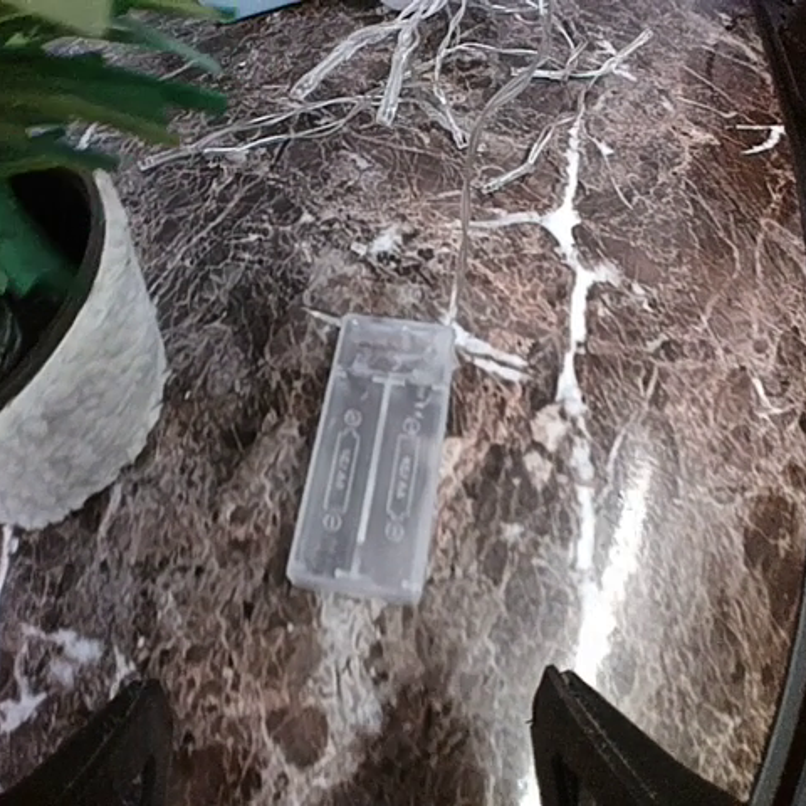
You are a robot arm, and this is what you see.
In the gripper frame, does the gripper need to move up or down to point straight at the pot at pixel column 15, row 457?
Up
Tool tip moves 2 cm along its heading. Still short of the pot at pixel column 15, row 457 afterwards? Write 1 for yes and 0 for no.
1
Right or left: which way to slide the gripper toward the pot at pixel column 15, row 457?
Left
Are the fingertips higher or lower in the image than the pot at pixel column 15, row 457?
Lower
